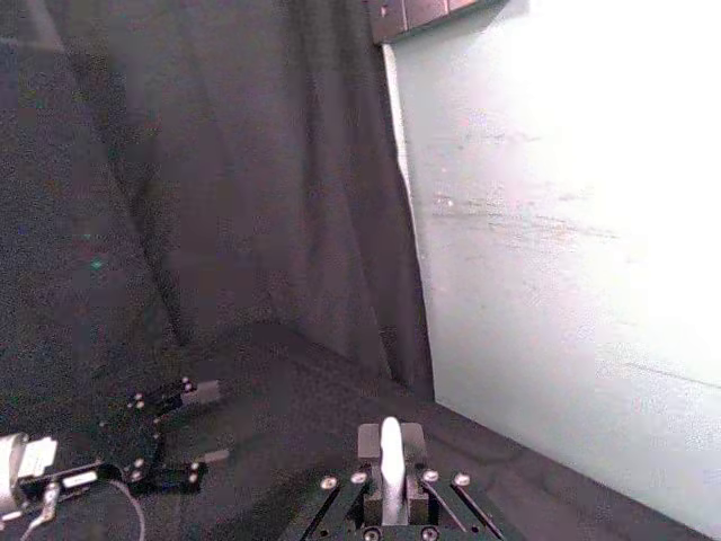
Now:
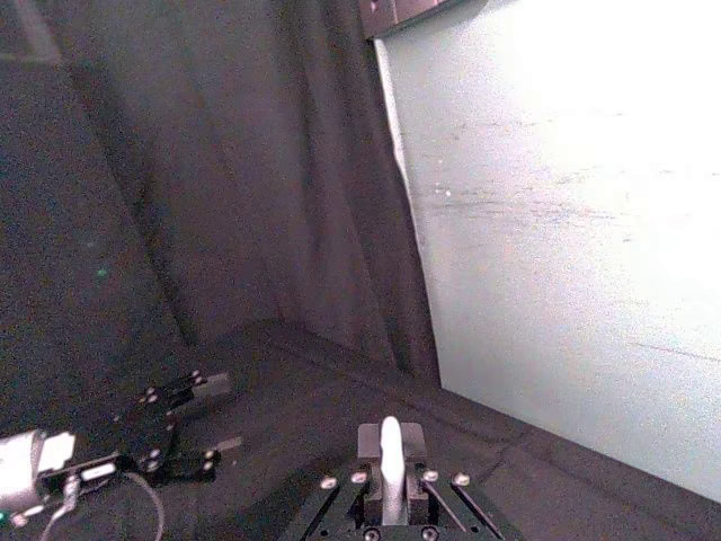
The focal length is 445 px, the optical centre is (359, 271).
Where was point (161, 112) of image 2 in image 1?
[164, 107]
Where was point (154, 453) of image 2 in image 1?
[139, 463]
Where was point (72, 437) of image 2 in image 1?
[54, 443]
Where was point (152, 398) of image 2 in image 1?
[140, 404]
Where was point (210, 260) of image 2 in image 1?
[206, 259]
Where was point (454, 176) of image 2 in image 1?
[457, 186]
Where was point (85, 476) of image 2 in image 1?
[65, 483]
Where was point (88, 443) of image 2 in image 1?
[70, 449]
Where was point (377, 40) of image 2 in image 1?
[386, 45]
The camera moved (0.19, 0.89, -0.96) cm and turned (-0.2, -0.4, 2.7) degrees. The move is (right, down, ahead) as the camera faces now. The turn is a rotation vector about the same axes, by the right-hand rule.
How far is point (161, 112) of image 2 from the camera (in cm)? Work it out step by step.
In image 1: (164, 107)
Lens distortion: small
With the camera's turn undone = (164, 107) rotated by (0.2, 0.4, -2.7) degrees = (160, 115)
Parallax in y = 115 - 112 = 3 px, too small to triangulate
Depth ≈ 73.8 cm
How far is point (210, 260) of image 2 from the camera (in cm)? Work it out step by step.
In image 1: (206, 259)
Lens distortion: small
With the camera's turn undone = (206, 259) rotated by (0.2, 0.4, -2.7) degrees = (209, 265)
Parallax in y = 265 - 260 = 5 px, too small to triangulate
Depth ≈ 83.7 cm
